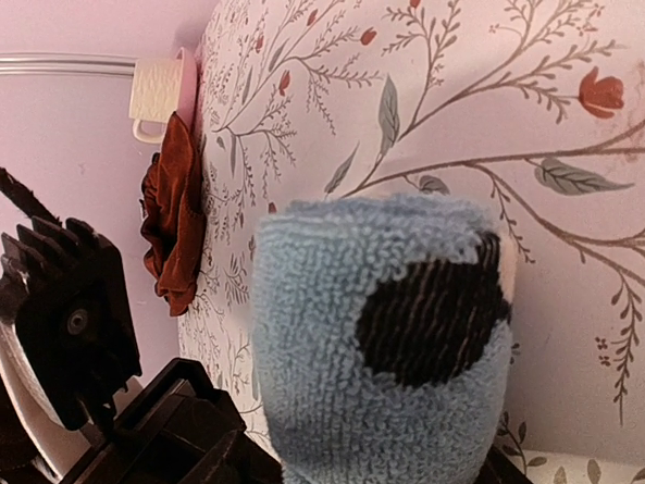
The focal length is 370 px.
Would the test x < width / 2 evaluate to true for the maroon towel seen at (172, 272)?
Yes.
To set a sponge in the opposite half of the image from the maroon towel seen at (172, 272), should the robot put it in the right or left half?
Right.
